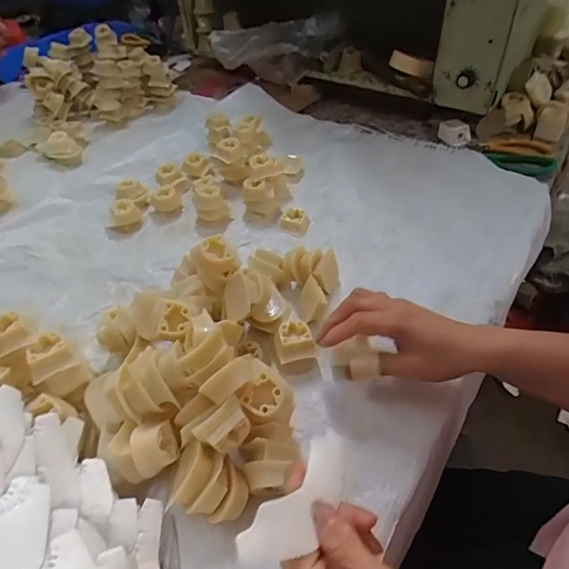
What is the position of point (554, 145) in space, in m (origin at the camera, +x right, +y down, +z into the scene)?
(0.463, -0.239, 0.709)

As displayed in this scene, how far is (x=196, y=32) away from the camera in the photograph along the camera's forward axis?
3.112 feet

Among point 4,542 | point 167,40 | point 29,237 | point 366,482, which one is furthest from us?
point 167,40

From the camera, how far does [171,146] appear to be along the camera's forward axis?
72.3 centimetres

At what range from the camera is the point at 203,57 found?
39.48 inches

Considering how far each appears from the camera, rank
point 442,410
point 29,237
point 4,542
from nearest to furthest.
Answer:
point 4,542, point 442,410, point 29,237

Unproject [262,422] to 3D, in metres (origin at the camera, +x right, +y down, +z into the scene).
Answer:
(-0.017, 0.109, 0.326)

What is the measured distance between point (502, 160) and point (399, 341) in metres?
0.477

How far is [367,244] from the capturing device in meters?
0.538

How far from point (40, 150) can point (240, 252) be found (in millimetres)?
464

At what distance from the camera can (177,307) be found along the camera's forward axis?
383 millimetres

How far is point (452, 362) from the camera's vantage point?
1.065ft

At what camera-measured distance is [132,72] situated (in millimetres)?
808

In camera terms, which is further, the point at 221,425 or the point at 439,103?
the point at 439,103

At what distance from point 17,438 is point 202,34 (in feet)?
3.105

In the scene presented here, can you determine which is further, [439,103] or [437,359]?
[439,103]

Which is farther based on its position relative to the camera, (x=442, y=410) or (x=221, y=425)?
(x=442, y=410)

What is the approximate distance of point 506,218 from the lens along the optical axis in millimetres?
568

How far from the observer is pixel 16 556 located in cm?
22.6

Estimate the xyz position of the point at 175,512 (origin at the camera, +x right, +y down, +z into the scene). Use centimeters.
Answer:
(-8.4, 17.7, 32.1)

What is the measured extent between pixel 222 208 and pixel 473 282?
0.334 meters

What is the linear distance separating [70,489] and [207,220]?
1.214ft

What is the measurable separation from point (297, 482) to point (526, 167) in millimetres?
594
